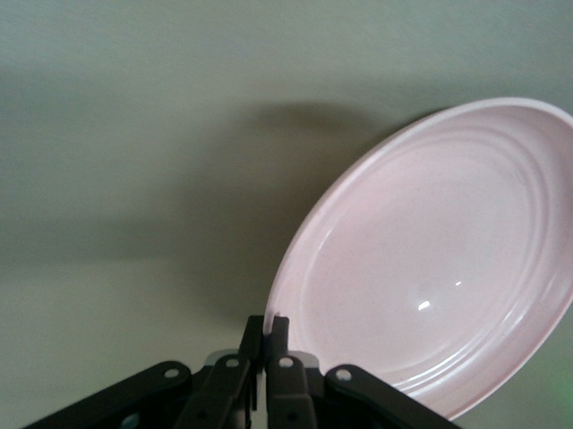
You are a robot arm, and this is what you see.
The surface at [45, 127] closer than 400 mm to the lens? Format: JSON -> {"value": true}
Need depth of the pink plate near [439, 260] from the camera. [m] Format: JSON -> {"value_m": 0.18}
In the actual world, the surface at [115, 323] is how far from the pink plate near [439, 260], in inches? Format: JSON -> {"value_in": 10}
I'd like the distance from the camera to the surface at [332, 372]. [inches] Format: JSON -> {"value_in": 4}
